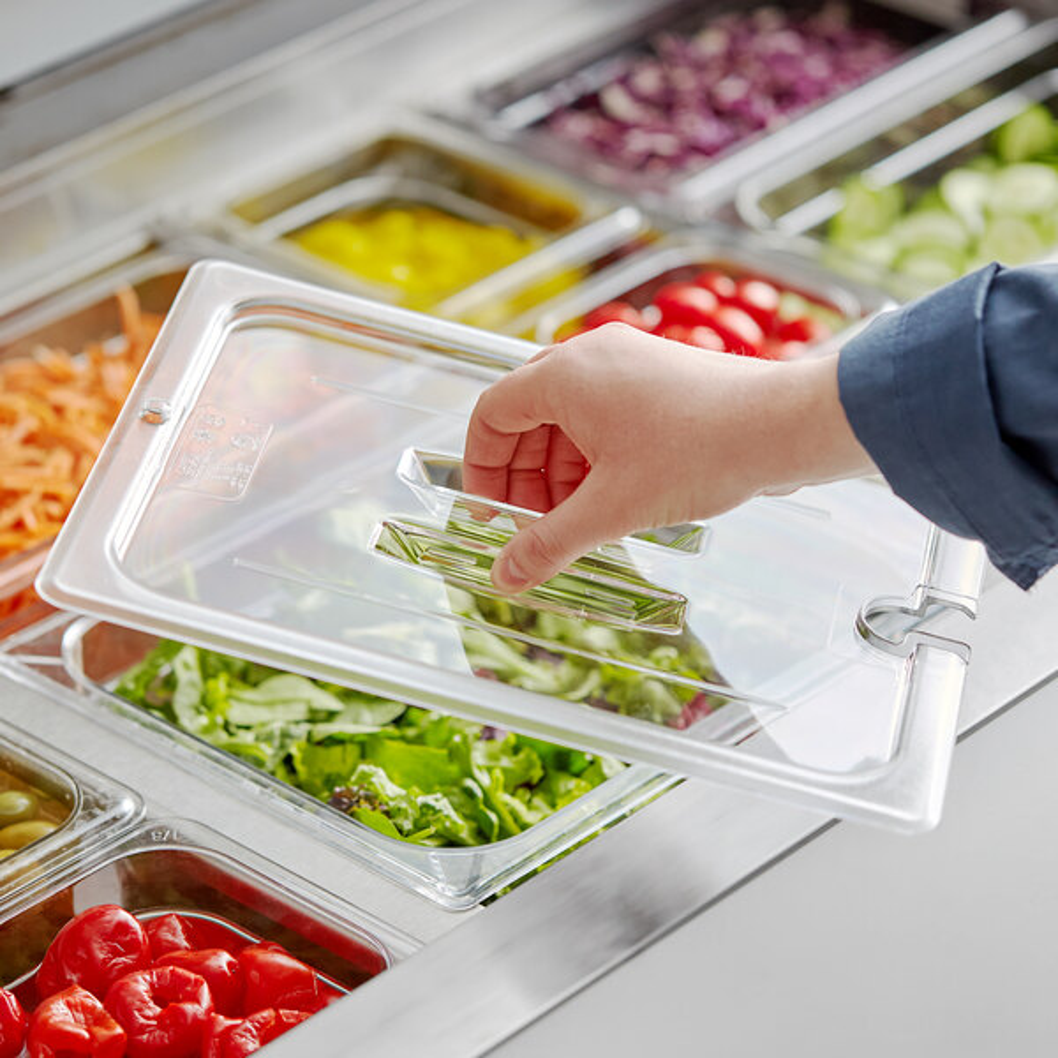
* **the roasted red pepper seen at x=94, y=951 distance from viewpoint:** 77 cm
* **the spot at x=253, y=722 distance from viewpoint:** 89 cm
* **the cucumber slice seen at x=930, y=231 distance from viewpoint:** 129 cm
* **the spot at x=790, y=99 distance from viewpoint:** 137 cm
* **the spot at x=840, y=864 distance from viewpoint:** 75 cm
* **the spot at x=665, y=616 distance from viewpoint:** 78 cm
